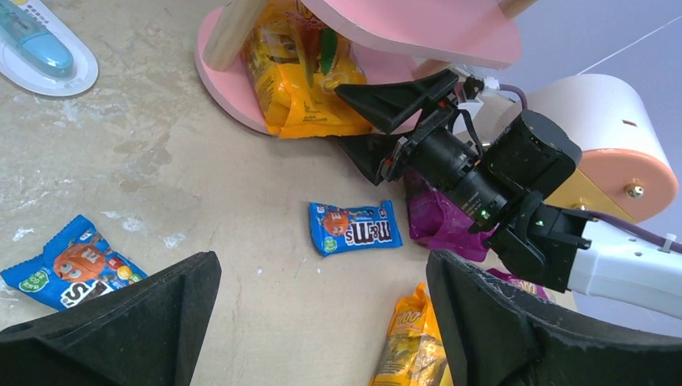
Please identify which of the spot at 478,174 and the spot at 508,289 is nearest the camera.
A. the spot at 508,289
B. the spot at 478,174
A
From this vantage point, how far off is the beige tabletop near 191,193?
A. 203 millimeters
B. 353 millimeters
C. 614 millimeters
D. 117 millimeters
B
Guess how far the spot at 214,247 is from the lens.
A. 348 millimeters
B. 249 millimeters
A
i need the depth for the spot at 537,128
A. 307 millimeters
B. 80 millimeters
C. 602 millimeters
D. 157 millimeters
A
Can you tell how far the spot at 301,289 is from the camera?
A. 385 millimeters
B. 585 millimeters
A
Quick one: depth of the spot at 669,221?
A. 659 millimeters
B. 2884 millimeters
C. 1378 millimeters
A
